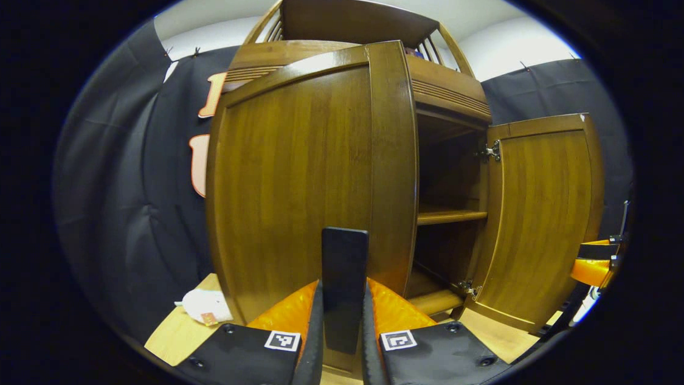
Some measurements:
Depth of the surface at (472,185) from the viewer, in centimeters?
The camera sees the surface at (472,185) at a depth of 40.6 centimeters.
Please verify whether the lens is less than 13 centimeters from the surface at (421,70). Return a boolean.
false
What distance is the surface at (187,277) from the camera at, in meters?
The estimated depth of the surface at (187,277) from the camera is 0.678 meters.
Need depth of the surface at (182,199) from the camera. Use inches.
Along the camera's viewing axis, the surface at (182,199) is 27.4 inches out.
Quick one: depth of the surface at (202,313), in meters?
Along the camera's viewing axis, the surface at (202,313) is 0.292 meters out.
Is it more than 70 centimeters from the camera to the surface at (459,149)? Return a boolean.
false
